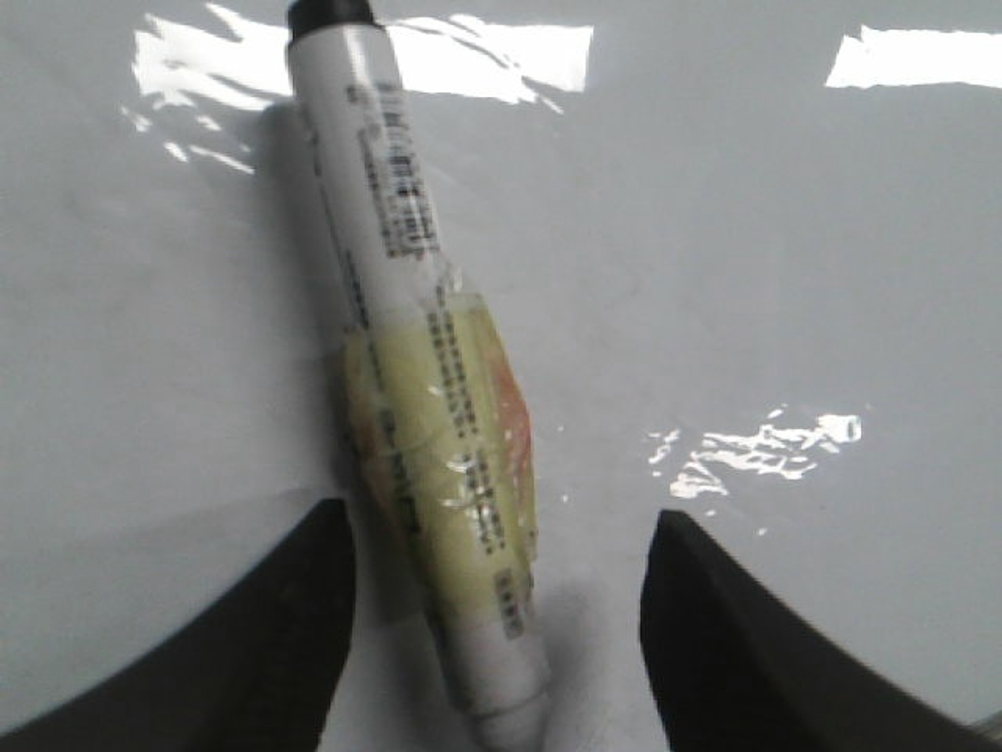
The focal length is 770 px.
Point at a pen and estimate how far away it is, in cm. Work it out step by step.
Pixel: (436, 408)
Edges: (348, 396), (502, 350)
Size in the image = √((502 - 348)² + (396 - 350)²) = 161 px
Actual size ≈ 2.5 cm
Depth = focal length × actual size / size in the image = 770 × 2.5 / 161 = 12.0 cm
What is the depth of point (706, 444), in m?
0.158
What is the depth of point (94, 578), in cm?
11.5
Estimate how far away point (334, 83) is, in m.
0.105
